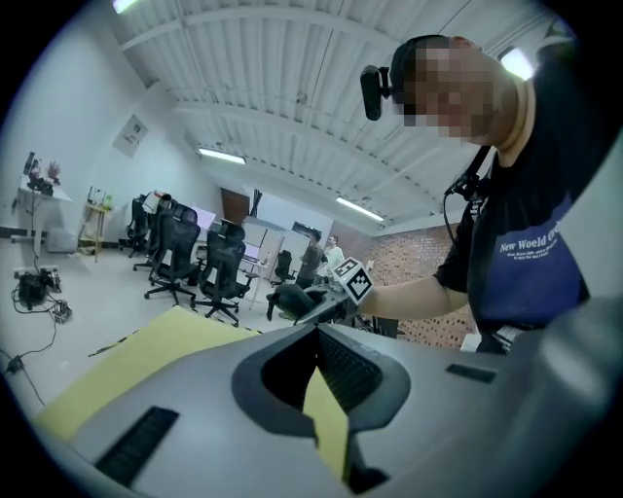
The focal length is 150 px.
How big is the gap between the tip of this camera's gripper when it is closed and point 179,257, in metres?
1.834

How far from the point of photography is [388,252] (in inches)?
137.44

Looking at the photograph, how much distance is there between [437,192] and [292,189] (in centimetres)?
323.5

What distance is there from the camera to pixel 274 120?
1.707m

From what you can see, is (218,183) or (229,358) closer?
(229,358)

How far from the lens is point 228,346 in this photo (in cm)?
7.8

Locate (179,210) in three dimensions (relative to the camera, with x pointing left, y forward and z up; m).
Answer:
(1.345, 1.137, 0.388)

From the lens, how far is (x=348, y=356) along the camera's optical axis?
0.249 feet

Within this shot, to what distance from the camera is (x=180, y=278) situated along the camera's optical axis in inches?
48.86

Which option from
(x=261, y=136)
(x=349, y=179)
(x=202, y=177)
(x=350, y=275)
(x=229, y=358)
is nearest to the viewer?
(x=229, y=358)

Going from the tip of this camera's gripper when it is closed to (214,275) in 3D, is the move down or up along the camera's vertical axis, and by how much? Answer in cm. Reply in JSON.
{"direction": "down", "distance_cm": 22.9}

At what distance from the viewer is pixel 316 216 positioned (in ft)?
17.713

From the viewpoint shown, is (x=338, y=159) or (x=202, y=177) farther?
(x=202, y=177)

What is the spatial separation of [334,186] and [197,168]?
3800 millimetres

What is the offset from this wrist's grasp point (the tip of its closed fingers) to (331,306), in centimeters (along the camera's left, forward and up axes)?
(-2.5, 16.5, -5.9)

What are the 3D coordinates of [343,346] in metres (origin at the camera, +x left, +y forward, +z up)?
(-0.017, 0.078, -0.058)

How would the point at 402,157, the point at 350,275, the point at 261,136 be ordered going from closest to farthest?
the point at 350,275 < the point at 402,157 < the point at 261,136

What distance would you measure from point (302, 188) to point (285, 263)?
2.205m

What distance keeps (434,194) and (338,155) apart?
1883 mm

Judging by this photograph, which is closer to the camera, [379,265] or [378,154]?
[378,154]

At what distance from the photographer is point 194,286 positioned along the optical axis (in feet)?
6.253

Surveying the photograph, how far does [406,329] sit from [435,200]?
8.090 ft

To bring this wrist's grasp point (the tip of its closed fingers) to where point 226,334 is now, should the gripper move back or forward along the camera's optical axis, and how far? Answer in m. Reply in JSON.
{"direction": "forward", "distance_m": 0.295}

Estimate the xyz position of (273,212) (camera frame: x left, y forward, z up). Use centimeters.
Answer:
(153.0, 520.8, 135.8)

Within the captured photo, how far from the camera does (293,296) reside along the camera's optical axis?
0.900 ft

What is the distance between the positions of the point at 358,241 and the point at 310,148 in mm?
3810

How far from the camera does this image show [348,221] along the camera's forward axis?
399.9cm
